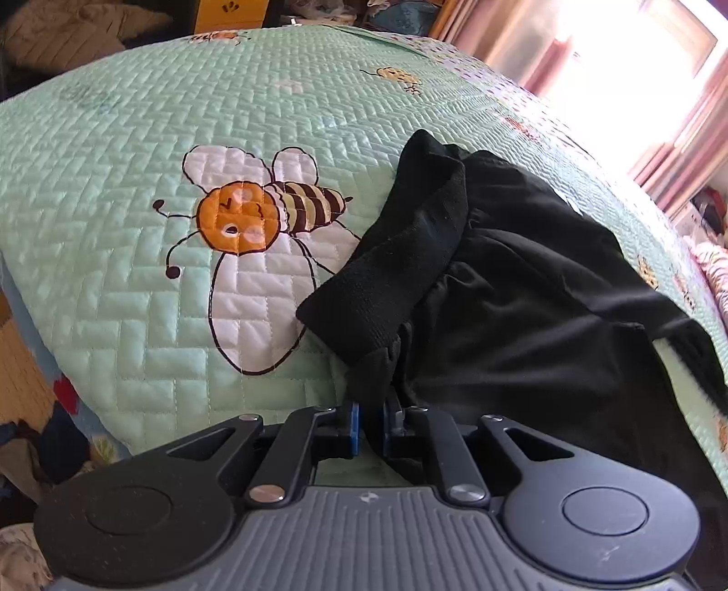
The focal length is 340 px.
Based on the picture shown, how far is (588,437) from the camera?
7.46 inches

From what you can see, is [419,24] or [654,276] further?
[419,24]

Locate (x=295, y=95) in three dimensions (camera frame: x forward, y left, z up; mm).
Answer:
(331, 84, 254)

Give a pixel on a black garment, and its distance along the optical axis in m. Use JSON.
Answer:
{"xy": [523, 281], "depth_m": 0.238}

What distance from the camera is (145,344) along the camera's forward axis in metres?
0.134

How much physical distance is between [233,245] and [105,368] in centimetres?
9.8

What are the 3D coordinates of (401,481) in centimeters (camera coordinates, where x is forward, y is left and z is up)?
(14.2, -1.5, -7.7)

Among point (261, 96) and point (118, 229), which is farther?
point (261, 96)

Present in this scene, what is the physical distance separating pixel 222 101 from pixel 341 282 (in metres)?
0.265

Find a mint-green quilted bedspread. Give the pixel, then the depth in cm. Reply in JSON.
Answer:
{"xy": [136, 227], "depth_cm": 16.3}

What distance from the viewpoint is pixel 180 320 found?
5.75 inches

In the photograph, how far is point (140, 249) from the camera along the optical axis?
15.6 centimetres

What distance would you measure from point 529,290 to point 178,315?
23.4 centimetres

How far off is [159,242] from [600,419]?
0.321 meters

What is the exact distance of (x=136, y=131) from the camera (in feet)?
0.684

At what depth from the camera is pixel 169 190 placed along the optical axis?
0.613 ft

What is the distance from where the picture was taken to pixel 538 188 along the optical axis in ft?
1.007

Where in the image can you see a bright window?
[637, 58]

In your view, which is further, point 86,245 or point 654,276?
point 654,276

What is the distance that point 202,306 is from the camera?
0.154 metres
